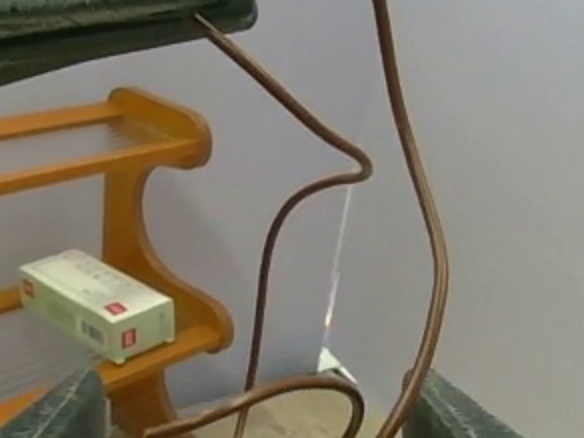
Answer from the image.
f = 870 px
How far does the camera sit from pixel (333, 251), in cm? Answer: Approximately 90.5 centimetres
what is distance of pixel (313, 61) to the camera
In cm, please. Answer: Approximately 79.3 centimetres
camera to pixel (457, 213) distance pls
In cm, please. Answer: Approximately 75.6 centimetres
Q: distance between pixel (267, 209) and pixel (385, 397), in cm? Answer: Approximately 22.5 centimetres
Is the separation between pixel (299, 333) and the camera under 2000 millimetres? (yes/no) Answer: Yes
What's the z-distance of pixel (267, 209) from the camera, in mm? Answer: Approximately 835 millimetres
